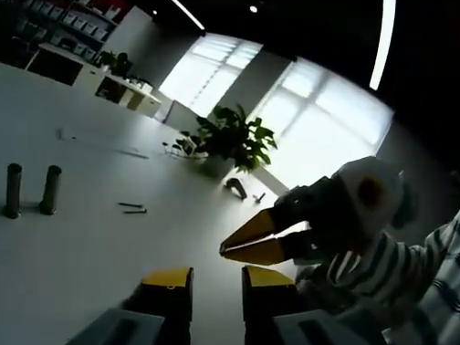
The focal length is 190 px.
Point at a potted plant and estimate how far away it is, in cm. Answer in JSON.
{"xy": [230, 142], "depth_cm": 85.9}
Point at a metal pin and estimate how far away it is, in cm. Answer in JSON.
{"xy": [49, 210], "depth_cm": 18.3}
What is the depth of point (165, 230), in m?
0.344
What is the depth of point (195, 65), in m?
3.558
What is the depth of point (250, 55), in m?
2.938
